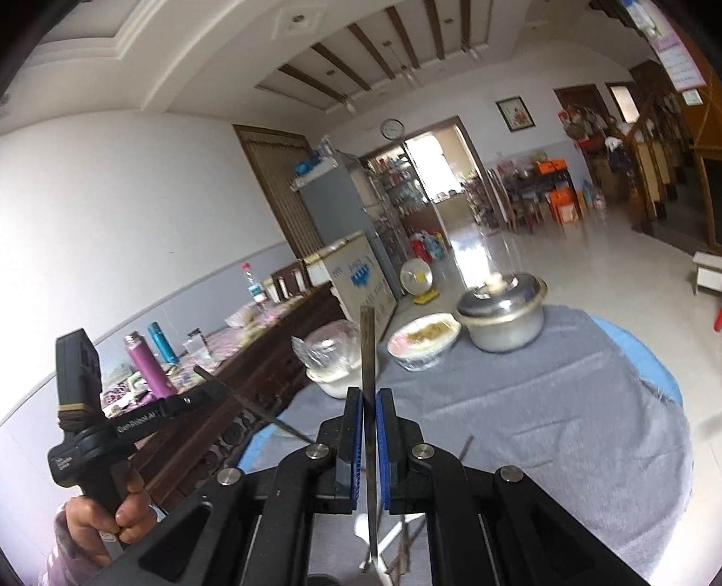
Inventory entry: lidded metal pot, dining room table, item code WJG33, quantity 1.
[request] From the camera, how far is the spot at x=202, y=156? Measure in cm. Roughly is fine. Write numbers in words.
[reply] One hundred ninety-nine centimetres
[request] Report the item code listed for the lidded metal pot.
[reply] Item code WJG33
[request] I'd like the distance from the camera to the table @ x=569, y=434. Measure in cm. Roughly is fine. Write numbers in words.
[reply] Twenty-eight centimetres
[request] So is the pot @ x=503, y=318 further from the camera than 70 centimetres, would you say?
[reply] No
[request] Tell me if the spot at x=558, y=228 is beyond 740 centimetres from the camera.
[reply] No
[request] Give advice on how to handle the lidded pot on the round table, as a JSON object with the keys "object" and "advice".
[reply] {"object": "lidded pot", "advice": "Keep it level, support it from both sides, and treat it as possibly hot."}
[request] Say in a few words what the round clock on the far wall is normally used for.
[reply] Telling the time.
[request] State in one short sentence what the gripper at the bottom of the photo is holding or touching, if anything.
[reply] The gripper is holding a long, thin, dark stick upright between its jaws.
